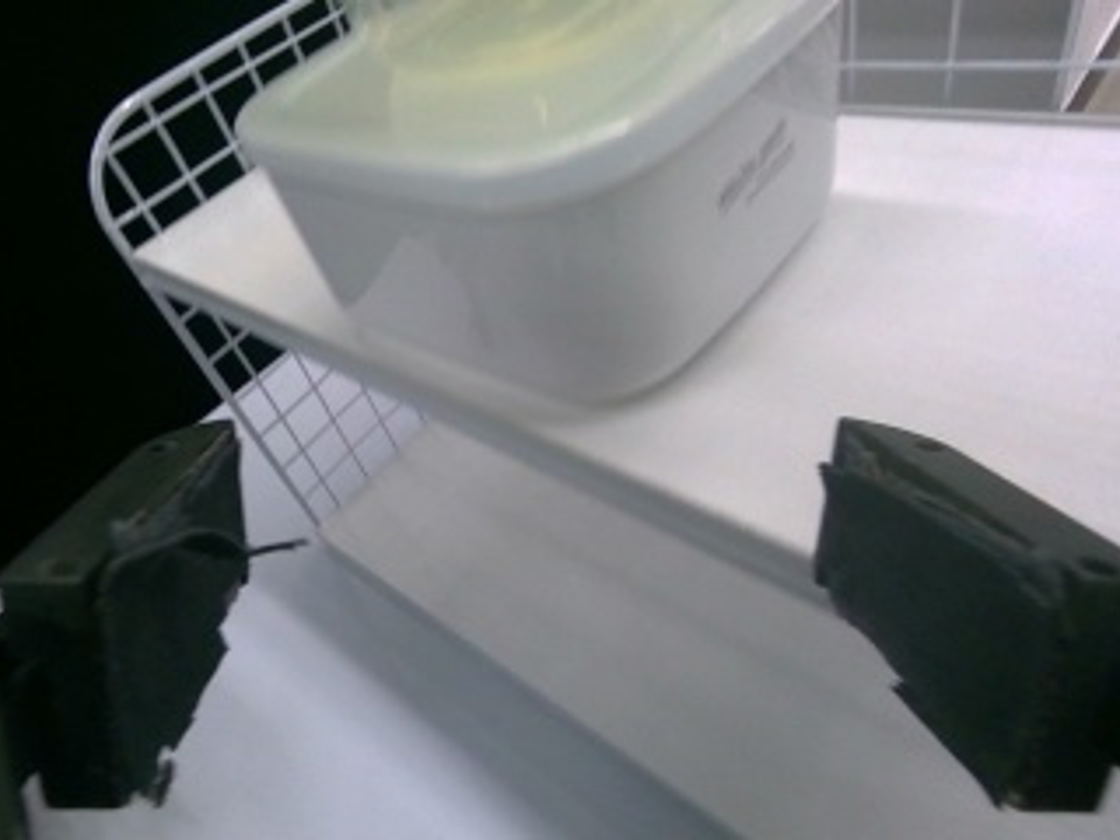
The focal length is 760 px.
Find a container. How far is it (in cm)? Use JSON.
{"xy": [568, 229], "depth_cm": 13.7}
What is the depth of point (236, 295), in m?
0.27
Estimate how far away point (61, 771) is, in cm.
7.2
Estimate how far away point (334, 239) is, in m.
0.19
